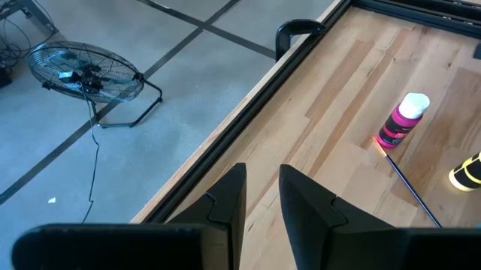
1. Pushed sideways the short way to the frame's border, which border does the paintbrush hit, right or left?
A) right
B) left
A) right
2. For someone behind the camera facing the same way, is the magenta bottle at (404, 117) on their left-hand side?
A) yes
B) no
B) no
